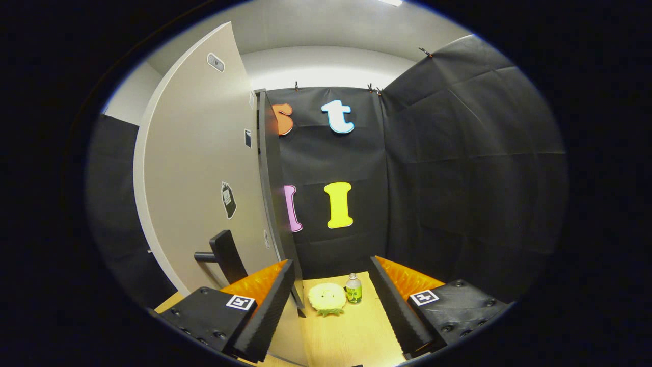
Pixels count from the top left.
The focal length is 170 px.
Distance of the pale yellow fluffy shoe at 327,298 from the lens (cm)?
53.6
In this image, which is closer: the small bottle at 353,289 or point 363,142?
small bottle at 353,289
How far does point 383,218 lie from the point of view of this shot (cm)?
106.5
